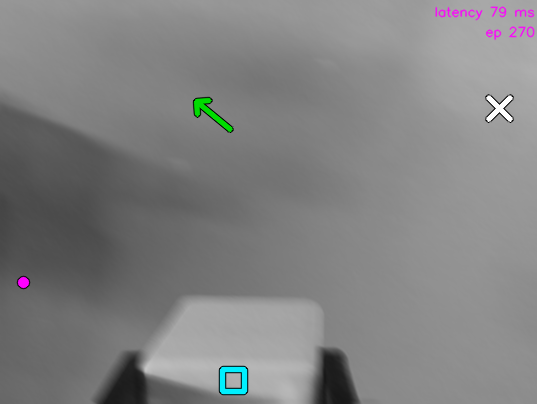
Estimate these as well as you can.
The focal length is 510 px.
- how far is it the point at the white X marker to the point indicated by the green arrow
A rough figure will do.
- 9 inches
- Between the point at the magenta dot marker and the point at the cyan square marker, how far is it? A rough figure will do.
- 18 inches
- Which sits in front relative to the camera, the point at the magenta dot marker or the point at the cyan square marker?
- the point at the cyan square marker
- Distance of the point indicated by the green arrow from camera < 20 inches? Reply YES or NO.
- YES
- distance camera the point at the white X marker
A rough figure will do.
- 14 inches
